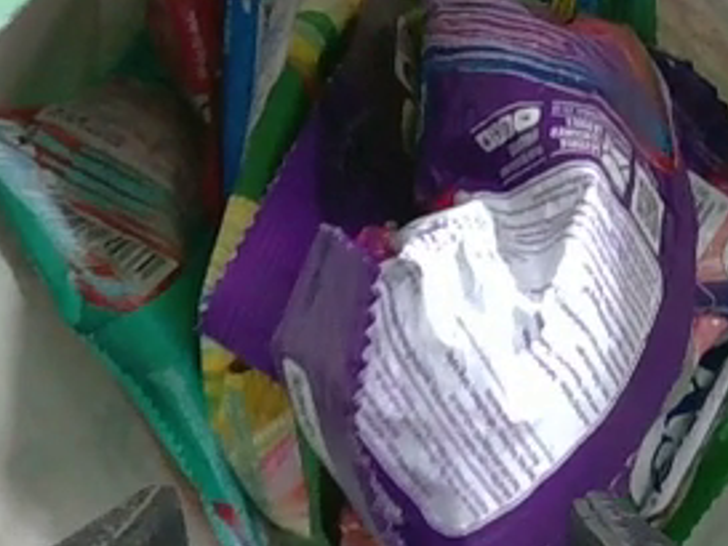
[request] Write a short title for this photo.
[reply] Colourful wrappers piled together
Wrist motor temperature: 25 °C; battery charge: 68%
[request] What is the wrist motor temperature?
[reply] The wrist motor temperature is 25 °C.
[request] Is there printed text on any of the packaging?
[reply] Yes, there is.
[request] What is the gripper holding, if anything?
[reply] Nothing that can be clearly seen
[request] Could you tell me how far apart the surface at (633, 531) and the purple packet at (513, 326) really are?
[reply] 6.4cm
